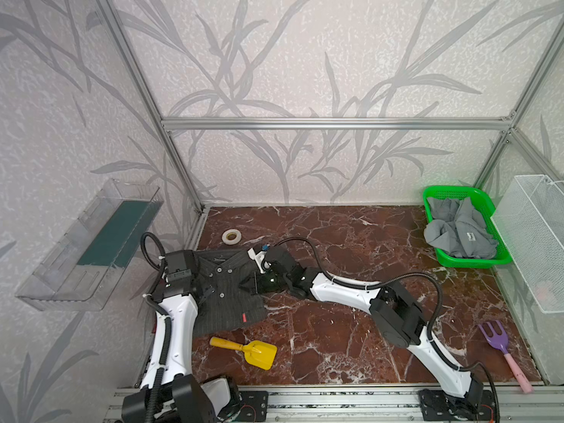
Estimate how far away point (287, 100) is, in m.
0.934
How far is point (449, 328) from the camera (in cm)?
90.3
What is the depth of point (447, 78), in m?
0.883
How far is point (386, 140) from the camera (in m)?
1.057
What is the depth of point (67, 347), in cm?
64.5
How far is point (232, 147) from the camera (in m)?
1.069
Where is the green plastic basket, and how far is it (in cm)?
(463, 232), 104.8 cm
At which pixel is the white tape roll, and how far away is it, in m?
(232, 236), 1.132 m
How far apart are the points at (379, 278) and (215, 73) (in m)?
0.859
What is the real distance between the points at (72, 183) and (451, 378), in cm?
97.6
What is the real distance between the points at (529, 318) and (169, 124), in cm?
137.1
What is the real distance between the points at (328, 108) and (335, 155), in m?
0.192
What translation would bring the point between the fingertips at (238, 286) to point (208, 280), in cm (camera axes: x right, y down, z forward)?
-8.8, -2.0, -1.2
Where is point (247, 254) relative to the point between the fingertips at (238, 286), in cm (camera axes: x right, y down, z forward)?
3.2, -10.0, -1.2
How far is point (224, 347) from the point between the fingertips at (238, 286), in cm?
18.5
